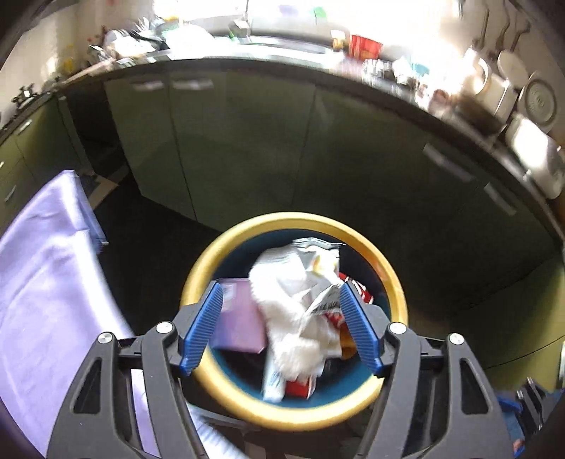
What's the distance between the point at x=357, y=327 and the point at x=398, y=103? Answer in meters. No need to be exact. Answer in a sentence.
The real-world distance between the point at x=357, y=327 and the point at x=398, y=103 is approximately 0.38m.

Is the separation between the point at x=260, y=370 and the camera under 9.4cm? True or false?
false

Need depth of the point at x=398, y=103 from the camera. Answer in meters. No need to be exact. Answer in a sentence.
The point at x=398, y=103 lies at roughly 0.30m from the camera.

